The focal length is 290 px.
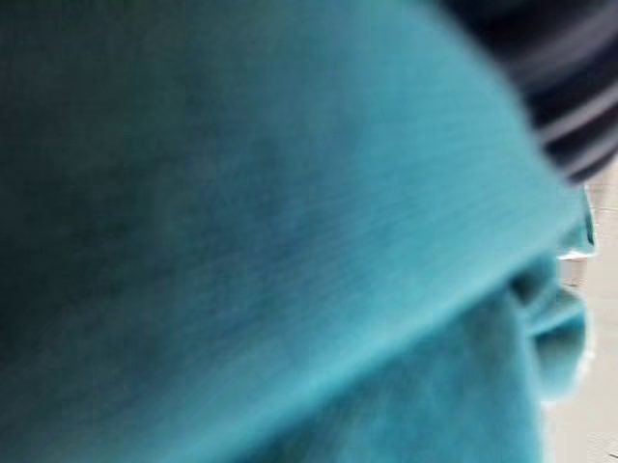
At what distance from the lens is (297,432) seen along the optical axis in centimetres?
4.1

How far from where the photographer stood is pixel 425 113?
0.060 m

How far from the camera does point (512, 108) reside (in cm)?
5.7

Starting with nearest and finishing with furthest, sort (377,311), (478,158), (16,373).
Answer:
(16,373) → (377,311) → (478,158)

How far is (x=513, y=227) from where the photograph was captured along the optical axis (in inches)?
2.86

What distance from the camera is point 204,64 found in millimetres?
53

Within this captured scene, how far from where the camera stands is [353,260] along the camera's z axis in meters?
0.053

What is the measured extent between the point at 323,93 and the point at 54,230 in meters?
0.053

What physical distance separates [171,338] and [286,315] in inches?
0.55

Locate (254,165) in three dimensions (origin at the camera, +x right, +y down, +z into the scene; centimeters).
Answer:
(-1.2, -1.5, 5.8)

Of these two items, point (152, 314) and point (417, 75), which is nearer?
point (152, 314)

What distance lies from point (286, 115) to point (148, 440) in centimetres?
5.8

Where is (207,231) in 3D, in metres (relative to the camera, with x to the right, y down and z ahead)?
(-0.012, -0.001, 0.033)

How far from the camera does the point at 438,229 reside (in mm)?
62

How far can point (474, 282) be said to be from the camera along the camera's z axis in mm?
62

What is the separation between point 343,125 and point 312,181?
14 mm

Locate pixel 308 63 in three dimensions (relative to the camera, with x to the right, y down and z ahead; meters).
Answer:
(-0.002, -0.037, 0.062)

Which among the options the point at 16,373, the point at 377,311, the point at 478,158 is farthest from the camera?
the point at 478,158

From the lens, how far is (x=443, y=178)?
2.15 inches

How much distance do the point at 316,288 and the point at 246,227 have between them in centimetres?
1.4

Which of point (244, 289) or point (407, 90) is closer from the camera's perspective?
point (244, 289)

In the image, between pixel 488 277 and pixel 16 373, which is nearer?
pixel 16 373
